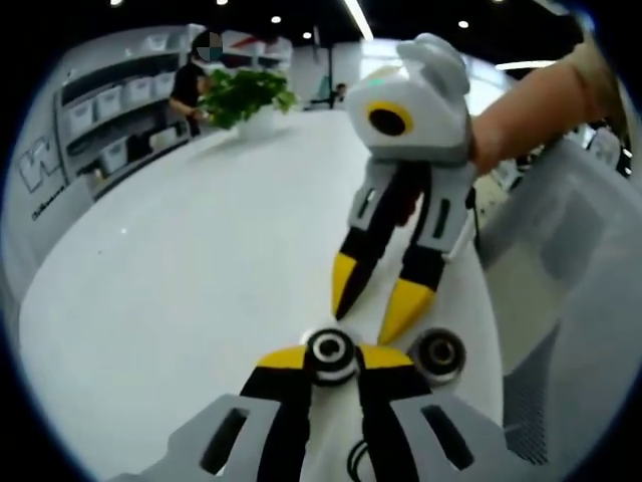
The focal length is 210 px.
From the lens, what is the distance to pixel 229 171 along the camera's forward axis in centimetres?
43.1

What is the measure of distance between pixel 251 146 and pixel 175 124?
238.9cm

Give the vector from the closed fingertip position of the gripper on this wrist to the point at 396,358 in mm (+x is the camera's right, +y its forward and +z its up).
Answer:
(27, -32, 8)

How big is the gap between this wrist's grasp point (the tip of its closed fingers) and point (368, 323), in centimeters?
4.9

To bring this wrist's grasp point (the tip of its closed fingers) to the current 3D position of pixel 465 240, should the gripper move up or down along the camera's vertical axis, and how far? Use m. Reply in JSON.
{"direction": "up", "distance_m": 0.062}

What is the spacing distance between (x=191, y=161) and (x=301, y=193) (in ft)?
1.757

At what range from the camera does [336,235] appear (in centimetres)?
24.0

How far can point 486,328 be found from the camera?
14.0 cm

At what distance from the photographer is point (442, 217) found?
4.50 inches

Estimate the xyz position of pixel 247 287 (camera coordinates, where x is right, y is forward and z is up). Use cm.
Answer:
(-7.6, 18.5, -3.8)

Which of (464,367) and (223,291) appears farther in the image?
(223,291)

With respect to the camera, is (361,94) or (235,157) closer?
(361,94)

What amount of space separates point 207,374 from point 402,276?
156 millimetres

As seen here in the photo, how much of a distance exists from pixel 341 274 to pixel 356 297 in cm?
2.7

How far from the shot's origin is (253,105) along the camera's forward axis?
0.551 metres

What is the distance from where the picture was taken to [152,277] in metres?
0.189

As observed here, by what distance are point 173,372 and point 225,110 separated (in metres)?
0.746

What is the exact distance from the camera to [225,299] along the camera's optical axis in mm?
173

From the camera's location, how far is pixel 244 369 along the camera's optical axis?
12.7 cm

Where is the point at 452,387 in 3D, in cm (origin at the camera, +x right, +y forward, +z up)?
(8.8, 10.9, -10.0)

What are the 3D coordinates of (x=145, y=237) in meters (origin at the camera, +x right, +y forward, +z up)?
(-0.297, 0.251, 0.015)

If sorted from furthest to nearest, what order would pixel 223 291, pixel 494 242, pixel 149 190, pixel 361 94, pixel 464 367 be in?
pixel 149 190 → pixel 494 242 → pixel 223 291 → pixel 464 367 → pixel 361 94

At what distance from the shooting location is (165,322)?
0.484 feet

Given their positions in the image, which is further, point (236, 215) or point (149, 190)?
point (149, 190)

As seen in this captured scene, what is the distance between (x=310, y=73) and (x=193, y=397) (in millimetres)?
5197

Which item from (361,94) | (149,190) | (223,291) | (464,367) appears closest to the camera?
(361,94)

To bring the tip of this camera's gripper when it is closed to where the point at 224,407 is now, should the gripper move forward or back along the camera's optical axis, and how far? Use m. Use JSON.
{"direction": "back", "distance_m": 0.066}
